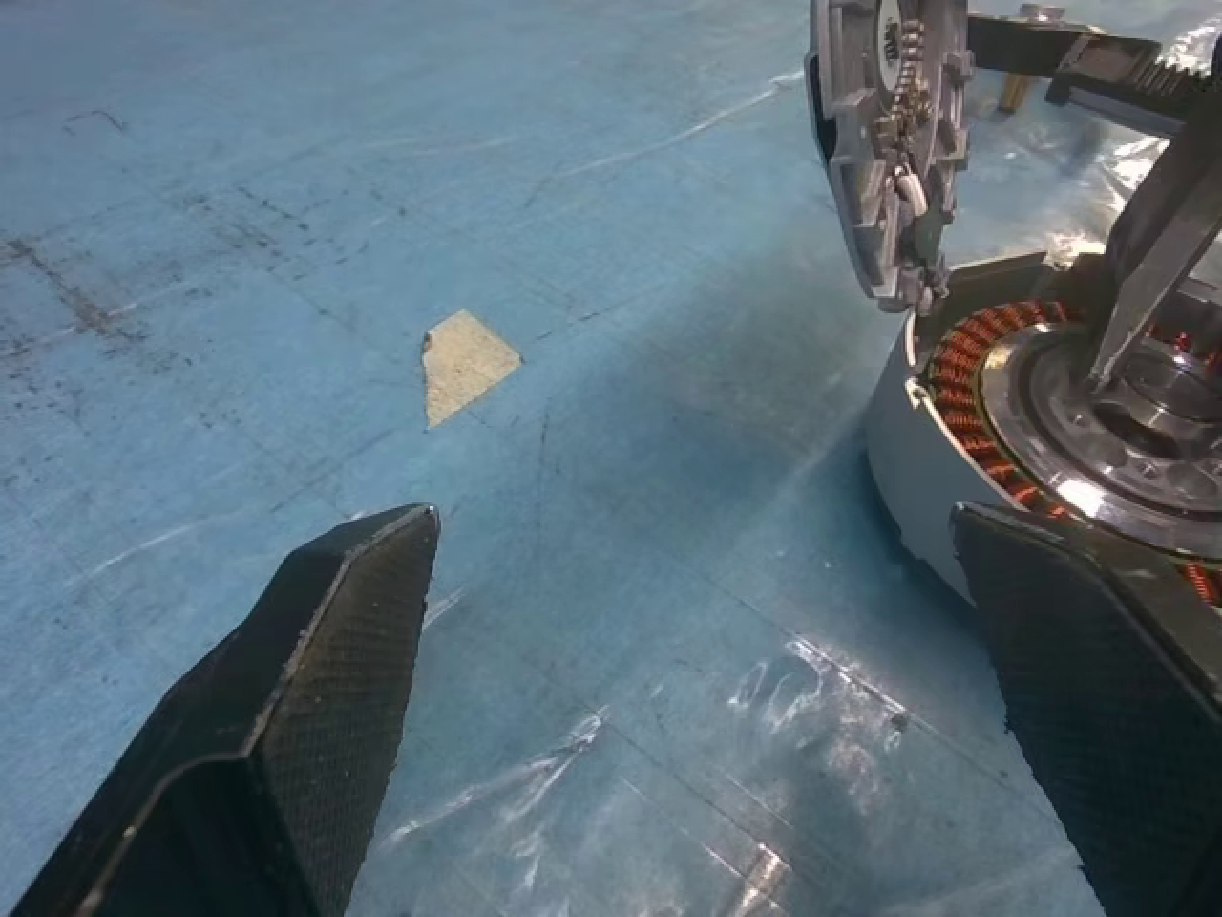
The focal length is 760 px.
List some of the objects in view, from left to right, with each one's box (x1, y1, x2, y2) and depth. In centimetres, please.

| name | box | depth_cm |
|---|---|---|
| gray metal part | [806, 0, 972, 311] | 12.8 |
| gray metal part | [865, 315, 1014, 600] | 13.1 |
| gray metal part | [981, 325, 1222, 558] | 12.3 |

